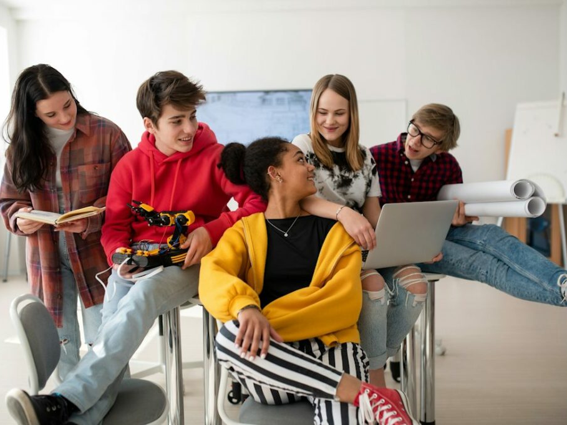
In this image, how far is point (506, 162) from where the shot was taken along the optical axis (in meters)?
5.28

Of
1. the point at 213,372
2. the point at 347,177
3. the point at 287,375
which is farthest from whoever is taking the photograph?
the point at 347,177

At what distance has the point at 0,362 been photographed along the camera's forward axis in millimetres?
2954

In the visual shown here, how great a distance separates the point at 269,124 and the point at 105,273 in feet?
11.7

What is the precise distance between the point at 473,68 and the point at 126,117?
11.8ft

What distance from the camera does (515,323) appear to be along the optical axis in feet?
11.3

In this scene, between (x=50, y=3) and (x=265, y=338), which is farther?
(x=50, y=3)

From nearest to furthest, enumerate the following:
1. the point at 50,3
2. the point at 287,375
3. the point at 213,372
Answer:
the point at 287,375
the point at 213,372
the point at 50,3

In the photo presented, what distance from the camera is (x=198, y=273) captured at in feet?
5.67

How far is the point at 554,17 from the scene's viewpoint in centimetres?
519

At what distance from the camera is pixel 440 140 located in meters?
2.23

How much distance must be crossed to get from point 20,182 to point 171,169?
1.81 feet

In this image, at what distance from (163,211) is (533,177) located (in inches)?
160

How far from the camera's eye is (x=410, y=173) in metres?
2.32

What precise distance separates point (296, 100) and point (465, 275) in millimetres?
3610

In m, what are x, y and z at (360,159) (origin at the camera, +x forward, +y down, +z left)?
(1.99, -0.20, -0.29)

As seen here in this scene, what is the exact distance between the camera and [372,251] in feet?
5.52

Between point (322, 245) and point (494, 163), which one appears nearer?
point (322, 245)

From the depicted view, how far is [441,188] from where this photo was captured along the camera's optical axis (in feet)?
7.53

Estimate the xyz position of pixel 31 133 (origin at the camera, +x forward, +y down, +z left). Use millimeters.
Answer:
(1904, -288, 919)

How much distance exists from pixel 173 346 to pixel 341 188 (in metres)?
0.83

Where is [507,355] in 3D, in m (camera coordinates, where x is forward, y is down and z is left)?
(2.87, 0.79, -1.24)

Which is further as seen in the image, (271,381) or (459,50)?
(459,50)
